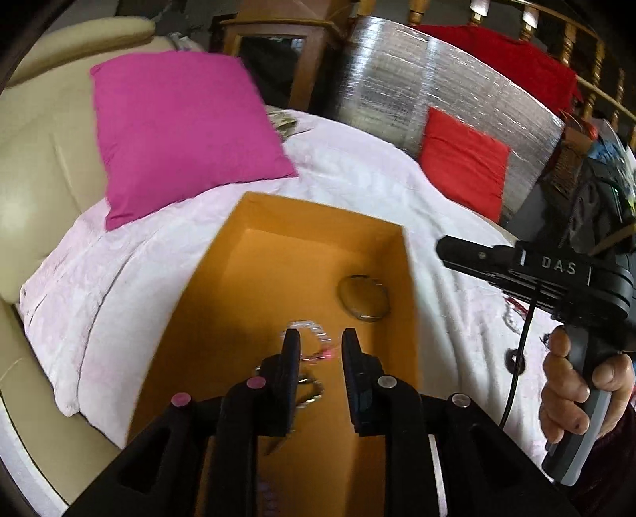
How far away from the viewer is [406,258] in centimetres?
25.7

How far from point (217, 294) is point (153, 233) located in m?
0.155

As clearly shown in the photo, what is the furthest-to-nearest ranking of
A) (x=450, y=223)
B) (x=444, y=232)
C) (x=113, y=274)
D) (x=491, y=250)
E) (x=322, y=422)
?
(x=450, y=223) → (x=444, y=232) → (x=113, y=274) → (x=322, y=422) → (x=491, y=250)

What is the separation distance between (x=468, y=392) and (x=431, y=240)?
0.293m

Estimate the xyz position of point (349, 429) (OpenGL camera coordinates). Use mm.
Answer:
(27, -148, -174)

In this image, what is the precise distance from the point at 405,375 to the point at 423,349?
0.087 m

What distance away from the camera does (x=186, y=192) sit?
35.0cm

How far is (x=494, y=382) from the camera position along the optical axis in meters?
0.224

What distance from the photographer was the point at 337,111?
963mm

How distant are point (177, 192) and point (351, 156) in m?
0.435

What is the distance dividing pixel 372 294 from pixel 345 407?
0.136 m

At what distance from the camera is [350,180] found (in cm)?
58.0

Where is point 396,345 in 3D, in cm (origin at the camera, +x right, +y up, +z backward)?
(7.6, -8.3, -21.7)

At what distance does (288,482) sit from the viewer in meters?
0.132

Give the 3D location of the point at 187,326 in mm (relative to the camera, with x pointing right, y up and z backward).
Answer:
(-114, -58, -186)

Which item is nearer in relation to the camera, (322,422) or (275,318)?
(322,422)

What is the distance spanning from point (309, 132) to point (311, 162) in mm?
98

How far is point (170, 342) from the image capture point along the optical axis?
0.515 feet

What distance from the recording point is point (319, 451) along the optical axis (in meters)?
0.156

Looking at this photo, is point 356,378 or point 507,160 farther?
point 507,160

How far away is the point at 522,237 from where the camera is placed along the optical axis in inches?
38.68

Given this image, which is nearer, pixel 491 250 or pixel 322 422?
pixel 491 250

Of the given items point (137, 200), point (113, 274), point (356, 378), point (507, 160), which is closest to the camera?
point (356, 378)
